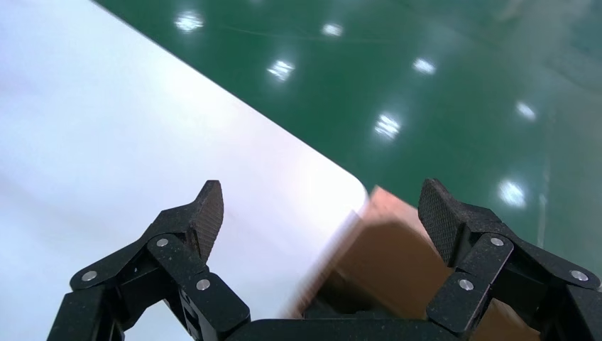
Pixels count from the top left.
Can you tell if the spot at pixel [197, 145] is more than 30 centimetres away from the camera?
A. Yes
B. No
A
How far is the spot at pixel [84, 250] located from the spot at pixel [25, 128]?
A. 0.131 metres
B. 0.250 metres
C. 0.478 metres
B
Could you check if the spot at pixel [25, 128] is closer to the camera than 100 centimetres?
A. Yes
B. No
A
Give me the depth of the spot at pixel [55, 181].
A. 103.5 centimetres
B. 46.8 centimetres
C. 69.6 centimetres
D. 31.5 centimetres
B
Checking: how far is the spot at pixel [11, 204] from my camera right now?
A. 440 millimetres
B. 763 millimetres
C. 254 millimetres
A
